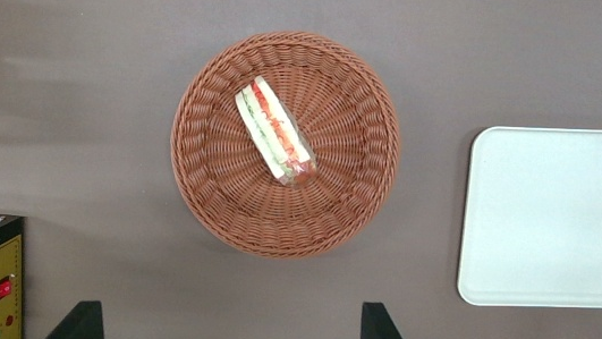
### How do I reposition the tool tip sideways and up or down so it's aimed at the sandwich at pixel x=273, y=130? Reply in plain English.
Before approaching the sandwich at pixel x=273, y=130, the arm must first move 21 mm right and 36 mm up.

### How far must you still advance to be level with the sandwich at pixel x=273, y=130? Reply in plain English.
The remaining forward travel before the fingers are even with the sandwich at pixel x=273, y=130 is 364 mm.

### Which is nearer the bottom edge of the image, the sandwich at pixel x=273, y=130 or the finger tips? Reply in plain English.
The finger tips are nearer the bottom of the image than the sandwich at pixel x=273, y=130.

